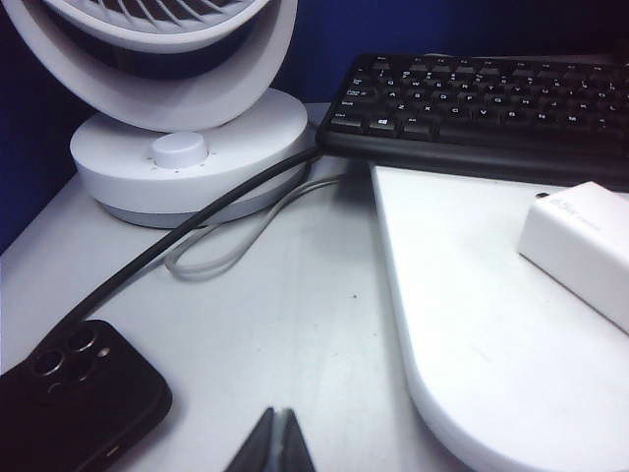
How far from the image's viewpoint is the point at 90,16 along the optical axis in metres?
0.261

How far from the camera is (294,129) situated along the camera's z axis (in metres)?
0.360

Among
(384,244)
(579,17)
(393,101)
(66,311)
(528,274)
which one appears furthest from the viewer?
(579,17)

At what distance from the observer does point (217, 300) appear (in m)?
0.286

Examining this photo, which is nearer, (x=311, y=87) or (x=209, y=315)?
(x=209, y=315)

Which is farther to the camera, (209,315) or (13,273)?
(13,273)

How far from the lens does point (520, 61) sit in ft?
1.176

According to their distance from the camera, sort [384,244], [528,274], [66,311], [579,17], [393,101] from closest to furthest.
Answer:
[528,274], [384,244], [66,311], [393,101], [579,17]

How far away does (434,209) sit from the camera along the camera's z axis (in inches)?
10.35

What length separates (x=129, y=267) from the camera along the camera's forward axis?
30.1cm

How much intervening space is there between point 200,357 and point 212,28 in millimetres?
196

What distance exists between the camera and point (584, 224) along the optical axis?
0.643 feet

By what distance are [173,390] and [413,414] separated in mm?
123

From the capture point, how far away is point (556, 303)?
7.95 inches

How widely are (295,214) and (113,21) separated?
0.572ft

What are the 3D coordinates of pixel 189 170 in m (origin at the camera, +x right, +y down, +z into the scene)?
(-0.096, -0.048, 0.321)

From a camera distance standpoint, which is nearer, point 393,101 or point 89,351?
point 89,351

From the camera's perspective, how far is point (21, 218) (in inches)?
13.83

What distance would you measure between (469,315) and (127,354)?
16.4cm

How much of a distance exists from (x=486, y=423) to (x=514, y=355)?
34 mm

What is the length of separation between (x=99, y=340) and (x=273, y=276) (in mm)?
111

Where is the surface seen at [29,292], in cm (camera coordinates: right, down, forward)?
(-19.5, 3.7, 29.9)

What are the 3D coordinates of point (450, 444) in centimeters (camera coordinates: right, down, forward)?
(4.7, 7.6, 16.5)
